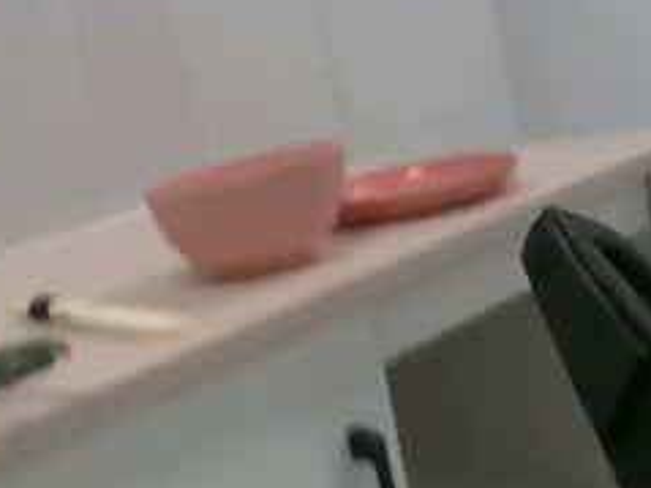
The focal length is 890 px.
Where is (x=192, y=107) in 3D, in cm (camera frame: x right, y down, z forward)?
(-19.2, -19.4, 127.2)

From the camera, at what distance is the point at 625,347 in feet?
0.37

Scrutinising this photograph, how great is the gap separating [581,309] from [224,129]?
1218mm

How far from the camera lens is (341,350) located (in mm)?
605

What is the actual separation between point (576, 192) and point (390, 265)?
236 mm

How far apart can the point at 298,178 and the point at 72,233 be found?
1.870 feet

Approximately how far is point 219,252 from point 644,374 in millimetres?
511

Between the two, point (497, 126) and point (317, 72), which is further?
point (497, 126)

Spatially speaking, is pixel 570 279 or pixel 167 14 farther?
pixel 167 14

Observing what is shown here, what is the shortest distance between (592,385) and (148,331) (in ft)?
1.49

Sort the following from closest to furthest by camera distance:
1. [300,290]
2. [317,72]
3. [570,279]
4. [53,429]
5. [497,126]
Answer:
[570,279] → [53,429] → [300,290] → [317,72] → [497,126]

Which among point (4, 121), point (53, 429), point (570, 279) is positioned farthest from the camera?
point (4, 121)

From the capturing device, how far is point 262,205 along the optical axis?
2.003ft

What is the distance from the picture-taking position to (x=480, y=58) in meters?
1.74

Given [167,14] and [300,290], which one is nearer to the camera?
[300,290]

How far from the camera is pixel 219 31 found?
1.32 m

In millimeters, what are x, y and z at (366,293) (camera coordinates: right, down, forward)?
(24, 33, 604)

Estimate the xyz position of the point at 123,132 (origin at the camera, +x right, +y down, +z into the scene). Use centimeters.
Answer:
(-27.3, -15.2, 118.7)

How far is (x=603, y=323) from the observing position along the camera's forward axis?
119 mm

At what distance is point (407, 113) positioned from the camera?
161.3 centimetres

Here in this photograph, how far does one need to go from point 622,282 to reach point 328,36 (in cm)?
140.1

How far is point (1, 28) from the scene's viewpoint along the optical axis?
106.1 centimetres

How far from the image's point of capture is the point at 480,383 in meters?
1.03
